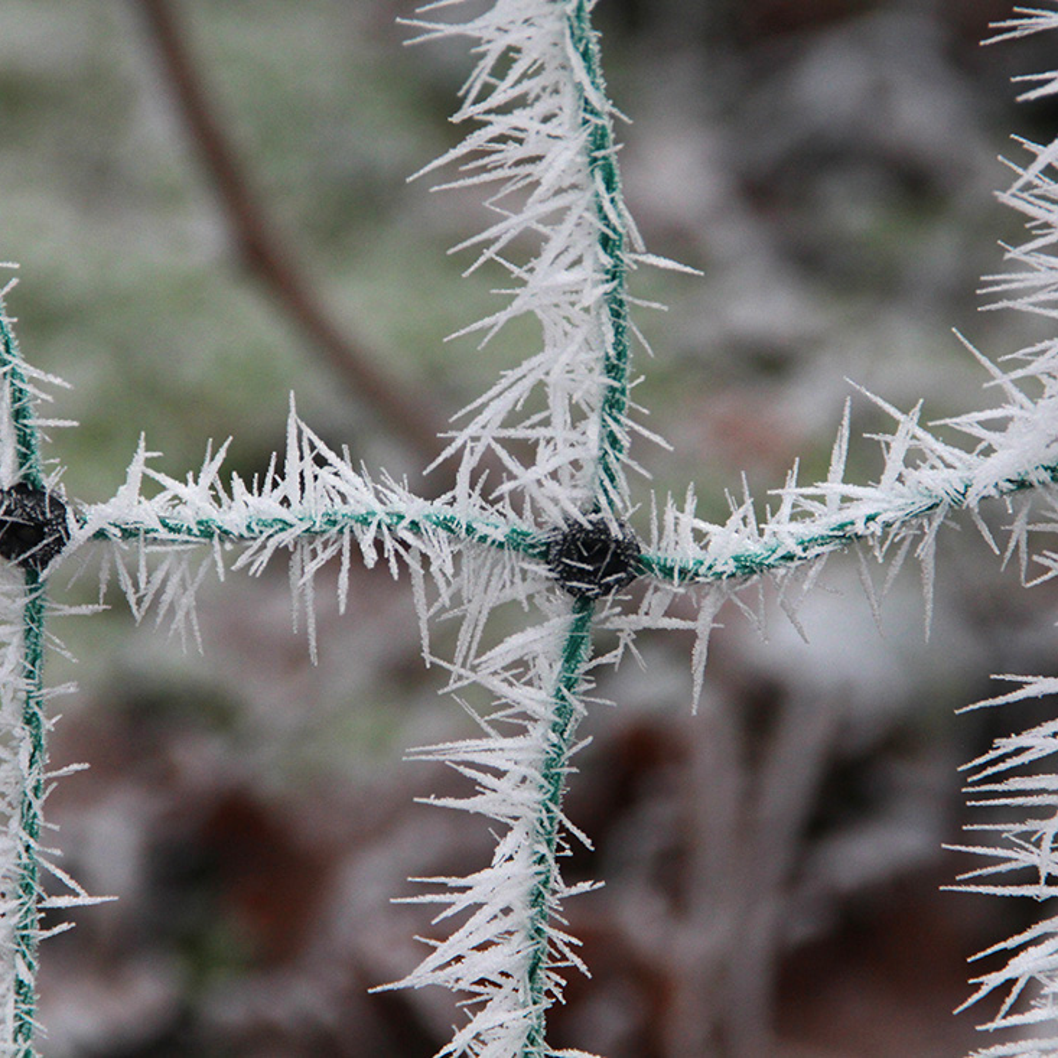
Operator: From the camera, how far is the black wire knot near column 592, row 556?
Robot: 0.239 m
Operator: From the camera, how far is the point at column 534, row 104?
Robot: 0.231 m
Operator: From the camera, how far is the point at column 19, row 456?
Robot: 0.239 m
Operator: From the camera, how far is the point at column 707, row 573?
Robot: 0.242 m
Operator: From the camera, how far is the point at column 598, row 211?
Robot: 0.230 m
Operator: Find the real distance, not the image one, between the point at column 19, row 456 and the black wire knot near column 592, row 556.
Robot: 0.070 m
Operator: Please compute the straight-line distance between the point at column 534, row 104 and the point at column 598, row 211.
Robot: 0.014 m
